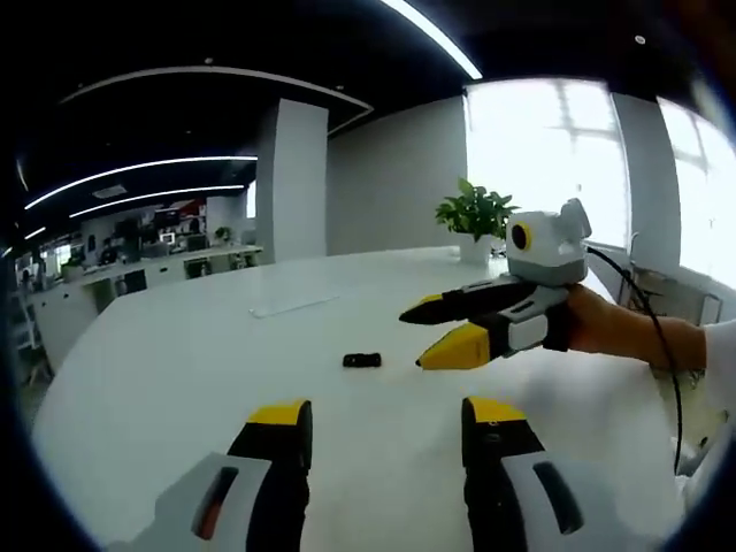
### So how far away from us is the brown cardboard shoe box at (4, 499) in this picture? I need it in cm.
There isn't a brown cardboard shoe box in this view.

### So how far away from us is pixel (276, 196) in this picture? I need it in cm.
About 267.6 centimeters.

### What margin of depth does the thin pale strip at (293, 305) have over pixel (367, 337)? I need it in cm.
About 12.4 centimeters.

### Give the pixel coordinates of a potted plant.
(475, 215)

### Could you tell me how far apart pixel (453, 147) and pixel (176, 270) really are? I need it in cm.
About 306.9 centimeters.

